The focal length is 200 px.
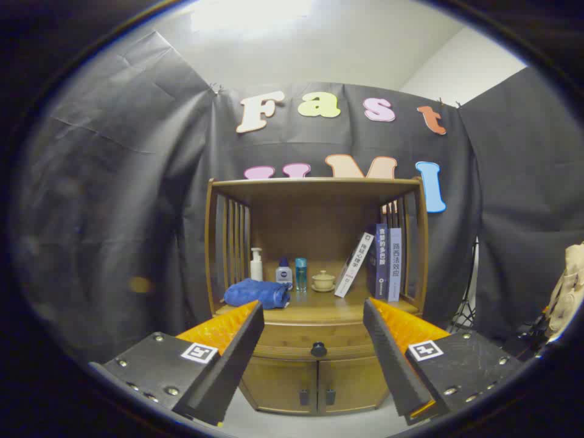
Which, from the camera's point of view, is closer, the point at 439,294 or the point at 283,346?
the point at 283,346

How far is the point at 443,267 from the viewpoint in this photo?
78.8 centimetres

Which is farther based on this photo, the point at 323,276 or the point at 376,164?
the point at 376,164

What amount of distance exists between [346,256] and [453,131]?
4.253 feet

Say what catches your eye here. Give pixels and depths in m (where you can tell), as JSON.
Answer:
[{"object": "dark round knob", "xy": [319, 349], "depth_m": 0.378}, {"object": "beige bag", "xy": [573, 286]}, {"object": "white pump bottle", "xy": [255, 264], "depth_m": 0.702}, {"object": "small white-and-blue bottle", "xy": [284, 272], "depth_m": 0.715}, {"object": "wooden cabinet", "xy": [314, 297], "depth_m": 0.620}, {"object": "folded blue towel", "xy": [257, 294], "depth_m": 0.501}]

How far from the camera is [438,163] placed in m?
0.88

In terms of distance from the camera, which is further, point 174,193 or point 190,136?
point 190,136

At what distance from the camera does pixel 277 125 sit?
0.99 meters

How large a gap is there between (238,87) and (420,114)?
4.516ft

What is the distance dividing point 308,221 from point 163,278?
69.4 centimetres

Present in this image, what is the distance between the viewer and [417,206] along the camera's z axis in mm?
452

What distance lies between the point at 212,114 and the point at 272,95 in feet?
1.34

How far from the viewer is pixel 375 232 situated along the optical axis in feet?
1.91

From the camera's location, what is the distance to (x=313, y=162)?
918 mm

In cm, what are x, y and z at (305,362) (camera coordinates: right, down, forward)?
(1.8, 41.2, 37.3)

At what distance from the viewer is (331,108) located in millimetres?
1022

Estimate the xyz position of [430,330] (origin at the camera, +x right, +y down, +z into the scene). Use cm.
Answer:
(7.6, 7.2, 7.5)

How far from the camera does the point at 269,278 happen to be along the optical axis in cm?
79.0
